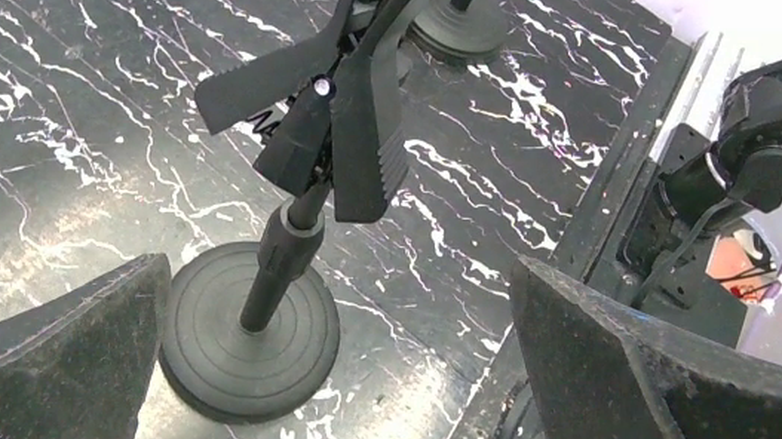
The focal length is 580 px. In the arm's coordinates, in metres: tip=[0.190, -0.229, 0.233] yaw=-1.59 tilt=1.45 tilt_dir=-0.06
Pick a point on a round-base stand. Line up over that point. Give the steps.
Round-base stand: pixel (254, 344)
Spot straight below the gripper: (339, 270)
Gap right in the picture ≈ 0.006 m (measured in the arm's xy plane; from this camera angle, the point appears left of the landing spot)
Gap up in the picture ≈ 0.044 m (measured in the arm's xy plane; from this camera angle, the point appears below the landing spot)
Picture right, in the arm's axes = (cos(yaw), sin(yaw)) = (cos(-1.59), sin(-1.59)) = (-0.019, -1.000)
Picture up, in the arm's axes = (-sin(yaw), cos(yaw)) = (1.000, -0.019)
Move = gap right · picture right + gap up · picture up = 0.006 · (-0.019, -1.000) + 0.044 · (1.000, -0.019) = (0.044, -0.007) m
New position = tip + move = (0.190, -0.229) + (0.044, -0.007) = (0.234, -0.236) m
Distance to move = √(0.044² + (-0.007)²) = 0.045 m
Lined up before moving (within 0.02 m)? 0.045 ≥ 0.02, so no
